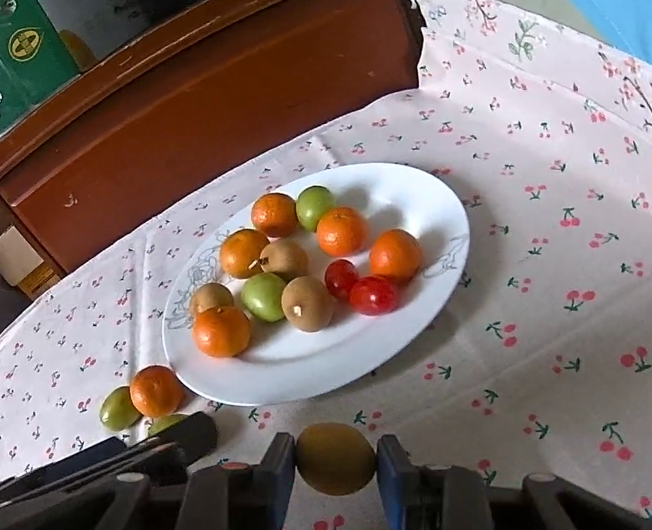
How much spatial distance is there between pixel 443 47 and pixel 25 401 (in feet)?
1.596

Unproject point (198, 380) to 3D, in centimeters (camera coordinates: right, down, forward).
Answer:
(-7.2, 6.3, 25.5)

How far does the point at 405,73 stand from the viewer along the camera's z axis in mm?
447

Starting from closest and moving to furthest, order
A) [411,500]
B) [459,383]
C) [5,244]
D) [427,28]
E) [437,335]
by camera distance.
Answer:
[411,500] → [459,383] → [437,335] → [427,28] → [5,244]

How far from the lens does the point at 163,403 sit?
0.842ft

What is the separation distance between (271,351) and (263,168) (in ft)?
0.760

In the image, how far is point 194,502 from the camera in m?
0.075

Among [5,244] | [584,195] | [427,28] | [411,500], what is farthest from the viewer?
[5,244]

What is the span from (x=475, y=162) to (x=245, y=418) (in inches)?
9.35

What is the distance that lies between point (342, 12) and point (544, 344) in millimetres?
344

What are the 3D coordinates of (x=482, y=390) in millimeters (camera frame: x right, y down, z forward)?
(70, 55, 199)

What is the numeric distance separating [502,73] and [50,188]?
418mm

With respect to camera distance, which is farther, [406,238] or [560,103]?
[560,103]

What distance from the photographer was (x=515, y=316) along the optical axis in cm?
22.2

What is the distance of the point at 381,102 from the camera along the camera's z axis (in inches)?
17.16

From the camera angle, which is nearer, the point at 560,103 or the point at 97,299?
the point at 560,103

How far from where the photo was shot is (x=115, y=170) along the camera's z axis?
16.76 inches

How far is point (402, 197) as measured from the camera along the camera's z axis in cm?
31.5

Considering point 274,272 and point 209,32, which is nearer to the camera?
point 274,272

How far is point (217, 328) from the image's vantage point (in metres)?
0.259

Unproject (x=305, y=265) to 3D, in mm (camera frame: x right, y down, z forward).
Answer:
(-12, 0, 294)

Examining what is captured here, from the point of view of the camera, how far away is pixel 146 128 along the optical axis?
1.352 feet

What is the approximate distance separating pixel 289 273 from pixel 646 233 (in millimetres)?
212
